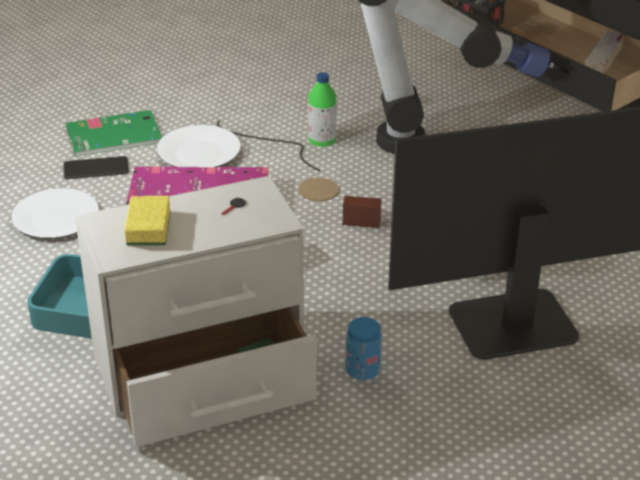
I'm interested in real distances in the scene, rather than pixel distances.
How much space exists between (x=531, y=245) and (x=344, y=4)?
59.60 inches

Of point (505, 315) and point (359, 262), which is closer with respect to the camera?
point (505, 315)

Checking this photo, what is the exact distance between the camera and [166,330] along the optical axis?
206.3 cm

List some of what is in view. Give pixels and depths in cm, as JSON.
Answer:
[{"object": "coaster", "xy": [318, 189], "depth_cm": 272.8}, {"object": "jar", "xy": [363, 348], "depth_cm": 217.3}]

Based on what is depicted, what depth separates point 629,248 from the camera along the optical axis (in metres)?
2.31

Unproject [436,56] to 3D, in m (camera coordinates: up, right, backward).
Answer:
(0.494, 0.313, -3.259)

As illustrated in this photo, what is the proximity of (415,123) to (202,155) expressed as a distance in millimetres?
503

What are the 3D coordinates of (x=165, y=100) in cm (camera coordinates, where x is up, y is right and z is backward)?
(35.2, -39.0, -305.7)

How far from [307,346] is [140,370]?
0.34 metres

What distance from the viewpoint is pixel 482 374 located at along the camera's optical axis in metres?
2.24

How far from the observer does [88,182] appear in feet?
9.03

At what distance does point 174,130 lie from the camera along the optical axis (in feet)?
9.49

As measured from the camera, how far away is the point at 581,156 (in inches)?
84.70

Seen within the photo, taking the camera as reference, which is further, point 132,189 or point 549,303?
point 132,189

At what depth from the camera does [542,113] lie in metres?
3.02

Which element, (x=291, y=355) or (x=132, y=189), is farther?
(x=132, y=189)

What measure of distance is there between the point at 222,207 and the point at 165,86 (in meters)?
1.08

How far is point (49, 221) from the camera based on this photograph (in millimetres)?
2620
